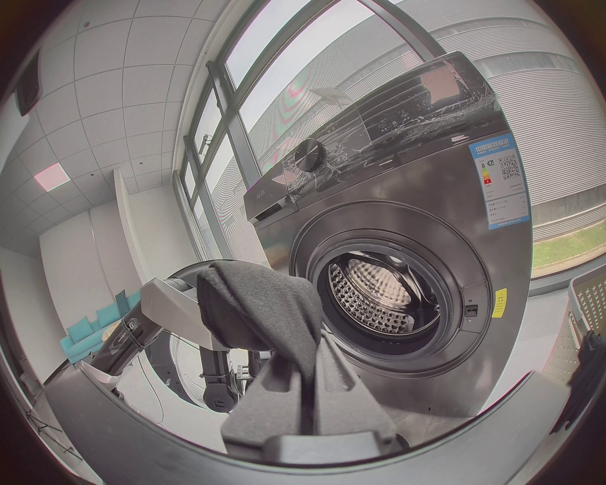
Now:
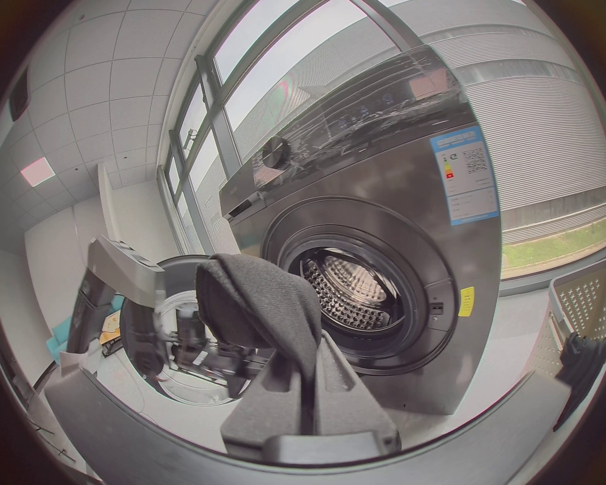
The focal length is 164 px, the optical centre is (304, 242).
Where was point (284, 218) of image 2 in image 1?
[317, 222]
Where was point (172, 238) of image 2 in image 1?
[189, 242]
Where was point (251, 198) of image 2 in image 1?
[282, 201]
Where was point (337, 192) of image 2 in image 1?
[377, 196]
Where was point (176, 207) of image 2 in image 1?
[192, 211]
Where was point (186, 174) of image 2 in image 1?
[201, 179]
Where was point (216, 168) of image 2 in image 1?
[231, 171]
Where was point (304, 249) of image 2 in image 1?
[338, 253]
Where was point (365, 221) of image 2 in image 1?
[405, 225]
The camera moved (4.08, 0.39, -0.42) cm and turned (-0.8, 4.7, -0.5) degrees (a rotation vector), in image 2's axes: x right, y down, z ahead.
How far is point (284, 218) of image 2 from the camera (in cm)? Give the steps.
Same point in image 1: (317, 222)
Lens distortion: small
Without the rotation = (317, 222) rotated by (0.8, -4.7, 0.5) degrees = (304, 220)
Disparity in x = 304 - 284 = 20 px
Pixels from centre = 304 - 304 = 0 px
Depth = (focal length * move right - pixels from centre * move ahead) / disparity = (164 * 4.08 - 0 * (-0.42)) / 20 = (669.12 - 0) / 20 = 669.12 / 20 = 33.5 cm
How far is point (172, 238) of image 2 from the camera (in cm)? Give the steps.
Same point in image 1: (189, 242)
Lens distortion: too large to triangulate
Estimated depth ≈ 302.7 cm
